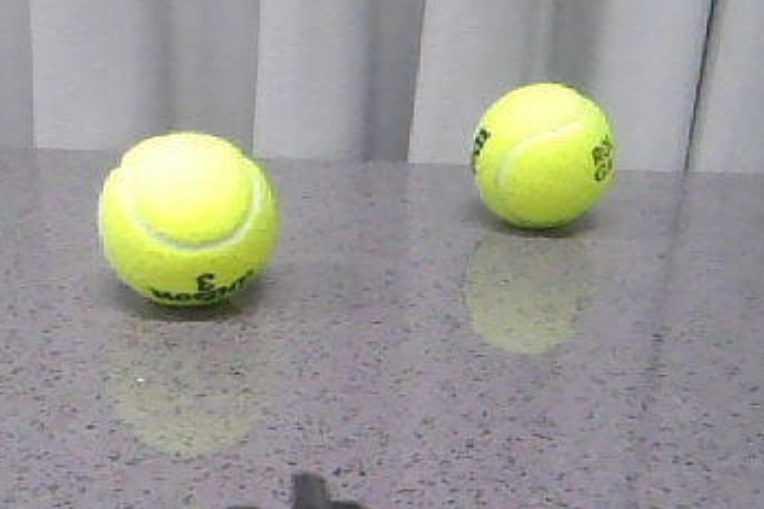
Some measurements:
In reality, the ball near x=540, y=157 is 6.4 cm wide.
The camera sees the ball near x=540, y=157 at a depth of 49.2 cm.
